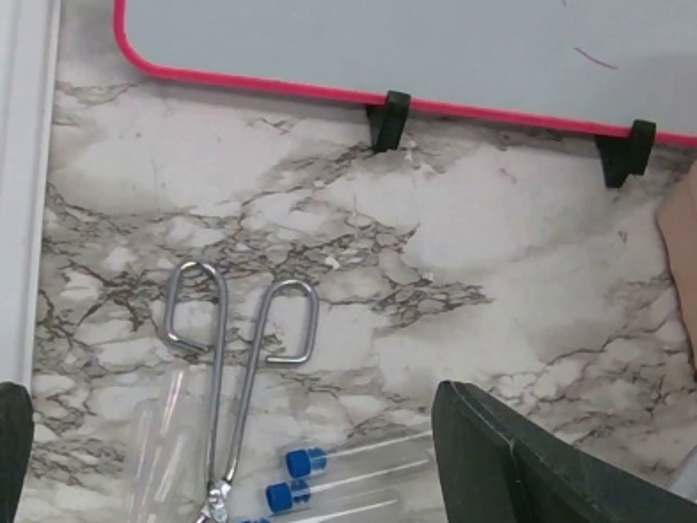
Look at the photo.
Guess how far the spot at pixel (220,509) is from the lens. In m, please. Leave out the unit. 0.342
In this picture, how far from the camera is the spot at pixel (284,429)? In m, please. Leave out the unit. 0.370
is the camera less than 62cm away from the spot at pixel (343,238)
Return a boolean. True
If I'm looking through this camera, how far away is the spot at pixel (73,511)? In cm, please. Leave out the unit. 32.7
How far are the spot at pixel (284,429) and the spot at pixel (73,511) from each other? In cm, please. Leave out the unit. 10.5
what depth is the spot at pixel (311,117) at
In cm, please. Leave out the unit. 44.7
